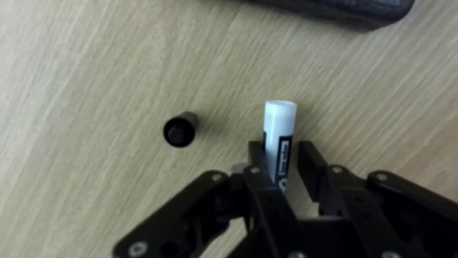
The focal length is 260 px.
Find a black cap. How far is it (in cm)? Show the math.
Pixel: (180, 127)
Edges: (175, 116), (189, 143)
Size in pixels = √((189 − 175)² + (143 − 116)²) = 30 px
Actual size ≈ 1.8 cm
Distance = focal length × actual size / size in pixels = 260 × 1.8 / 30 = 15.6 cm
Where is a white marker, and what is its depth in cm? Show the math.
Pixel: (280, 109)
Edges: (262, 143), (291, 147)
Size in pixels = √((291 − 262)² + (147 − 143)²) = 29 px
Actual size ≈ 1.8 cm
Distance = focal length × actual size / size in pixels = 260 × 1.8 / 29 = 16.1 cm
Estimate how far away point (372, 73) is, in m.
0.165
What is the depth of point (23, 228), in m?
0.211
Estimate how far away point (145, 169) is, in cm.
19.1
